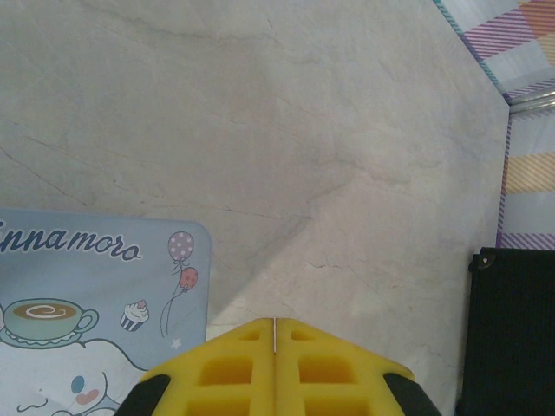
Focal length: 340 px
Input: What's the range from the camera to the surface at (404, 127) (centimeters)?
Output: 47.9 centimeters
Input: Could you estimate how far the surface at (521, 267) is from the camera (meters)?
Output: 0.508 meters
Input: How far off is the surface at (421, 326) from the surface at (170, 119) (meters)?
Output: 0.433 meters
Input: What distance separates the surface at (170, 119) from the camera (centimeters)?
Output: 27.4 centimeters
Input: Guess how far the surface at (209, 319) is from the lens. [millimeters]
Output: 287 millimeters
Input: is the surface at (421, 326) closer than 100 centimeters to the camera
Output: Yes
